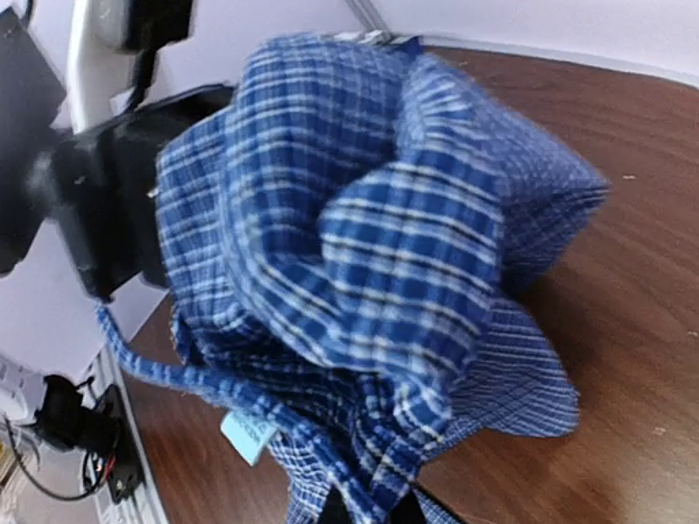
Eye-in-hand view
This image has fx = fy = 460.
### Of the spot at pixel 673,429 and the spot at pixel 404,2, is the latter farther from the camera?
yes

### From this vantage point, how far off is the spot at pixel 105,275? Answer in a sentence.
The camera's distance to the spot at pixel 105,275 comes out to 15.8 cm.

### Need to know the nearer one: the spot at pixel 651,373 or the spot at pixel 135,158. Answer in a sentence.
Of the spot at pixel 651,373 and the spot at pixel 135,158, the one in front from the camera's view is the spot at pixel 135,158.

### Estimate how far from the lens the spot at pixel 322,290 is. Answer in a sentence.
Along the camera's viewing axis, the spot at pixel 322,290 is 8.8 cm out.

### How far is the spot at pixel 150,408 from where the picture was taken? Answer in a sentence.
Measured from the camera, the spot at pixel 150,408 is 55.8 cm away.

